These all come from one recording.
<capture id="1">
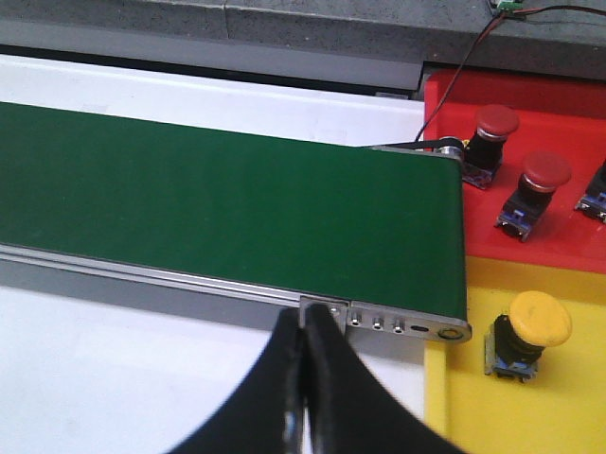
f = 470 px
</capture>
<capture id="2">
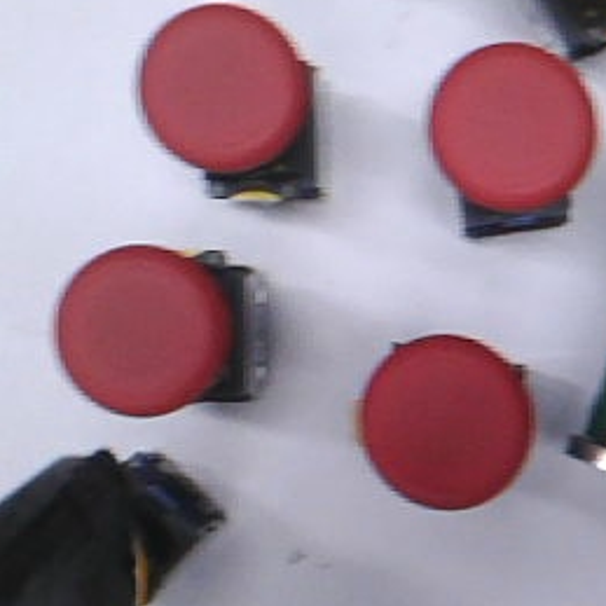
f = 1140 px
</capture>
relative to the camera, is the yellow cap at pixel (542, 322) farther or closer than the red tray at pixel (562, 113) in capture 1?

closer

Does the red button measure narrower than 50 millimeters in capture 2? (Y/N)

Y

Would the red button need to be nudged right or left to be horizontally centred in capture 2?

right

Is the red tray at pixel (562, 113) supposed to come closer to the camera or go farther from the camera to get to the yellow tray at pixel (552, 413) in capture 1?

closer

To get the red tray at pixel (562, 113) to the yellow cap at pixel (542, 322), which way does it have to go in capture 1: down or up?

down

